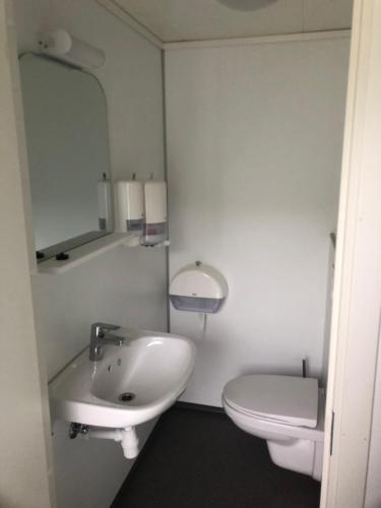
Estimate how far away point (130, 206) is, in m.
1.844
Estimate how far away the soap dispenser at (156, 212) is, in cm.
200.8
